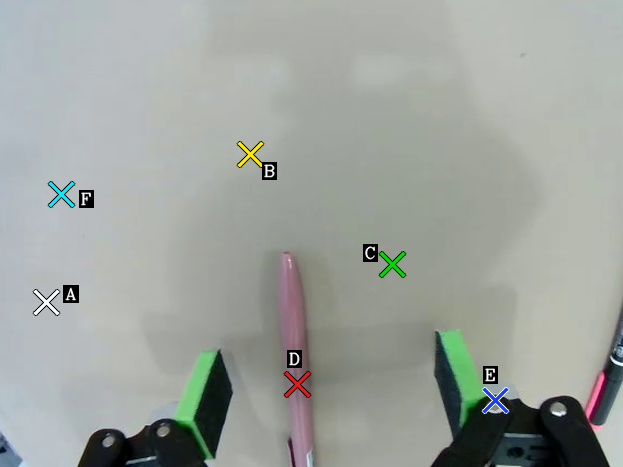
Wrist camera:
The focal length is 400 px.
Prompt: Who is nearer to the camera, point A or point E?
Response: Point E.

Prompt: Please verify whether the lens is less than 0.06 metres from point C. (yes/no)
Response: No.

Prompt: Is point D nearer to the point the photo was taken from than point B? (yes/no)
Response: No.

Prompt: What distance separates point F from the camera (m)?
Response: 0.140 metres.

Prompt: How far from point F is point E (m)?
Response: 0.172 metres.

